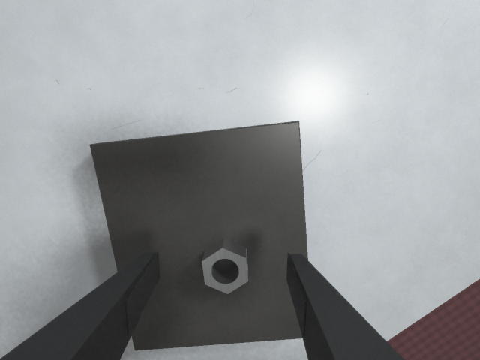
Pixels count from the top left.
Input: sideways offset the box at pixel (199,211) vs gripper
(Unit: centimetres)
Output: Left by 2.2 centimetres.
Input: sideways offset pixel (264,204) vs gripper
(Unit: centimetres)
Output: Right by 2.7 centimetres.
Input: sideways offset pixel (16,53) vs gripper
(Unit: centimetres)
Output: Left by 16.2 centimetres.
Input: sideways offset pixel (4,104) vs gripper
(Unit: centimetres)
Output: Left by 17.8 centimetres.
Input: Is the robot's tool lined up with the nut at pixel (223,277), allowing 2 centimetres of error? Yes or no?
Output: No.
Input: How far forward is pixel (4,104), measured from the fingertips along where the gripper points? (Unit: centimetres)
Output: About 8.7 centimetres.
